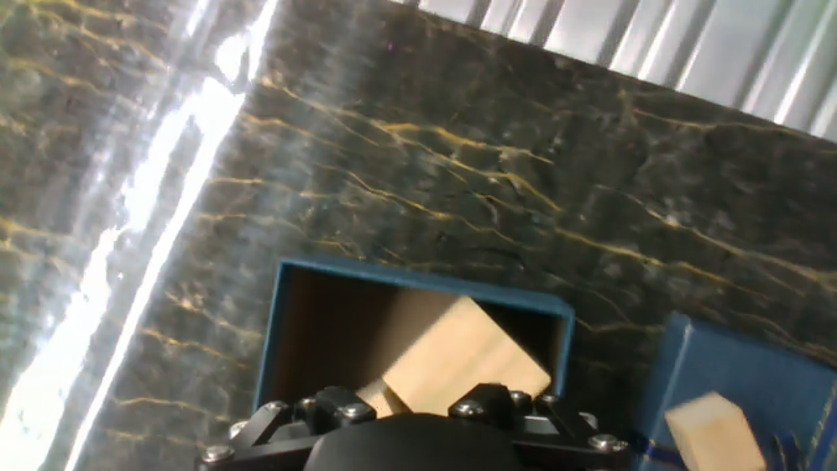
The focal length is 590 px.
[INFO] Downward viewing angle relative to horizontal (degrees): 86
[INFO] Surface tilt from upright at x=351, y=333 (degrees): 88
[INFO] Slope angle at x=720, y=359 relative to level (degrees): 2
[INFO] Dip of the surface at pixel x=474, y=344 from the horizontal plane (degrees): 1
